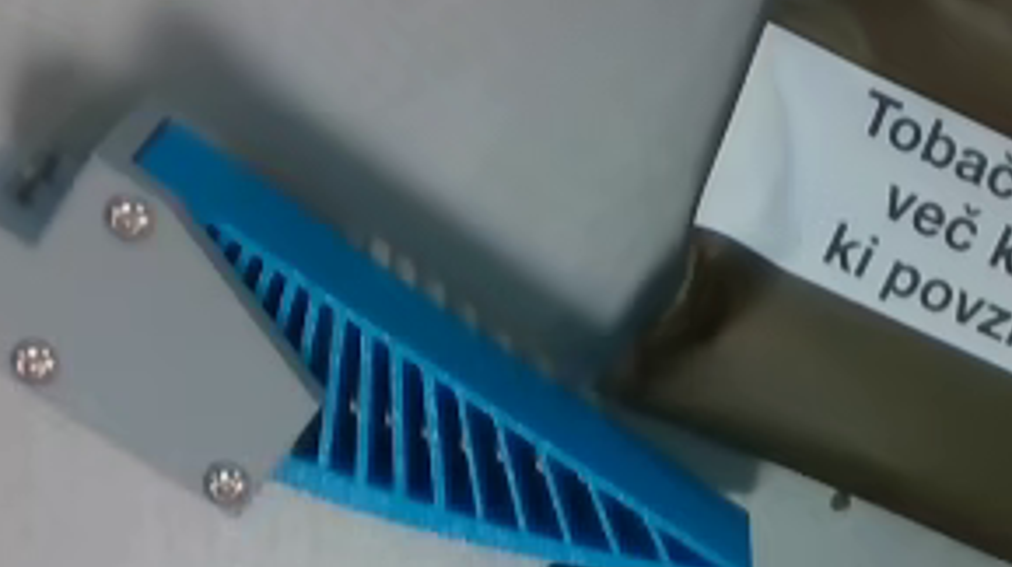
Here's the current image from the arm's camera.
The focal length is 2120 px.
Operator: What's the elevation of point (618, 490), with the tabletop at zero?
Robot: 3.3 centimeters.
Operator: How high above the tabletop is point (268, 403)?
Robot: 4.1 centimeters.
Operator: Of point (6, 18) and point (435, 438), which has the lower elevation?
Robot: Point (6, 18).
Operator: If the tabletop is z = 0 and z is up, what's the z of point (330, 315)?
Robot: 2.8 centimeters.
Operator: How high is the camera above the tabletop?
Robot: 36.3 centimeters.
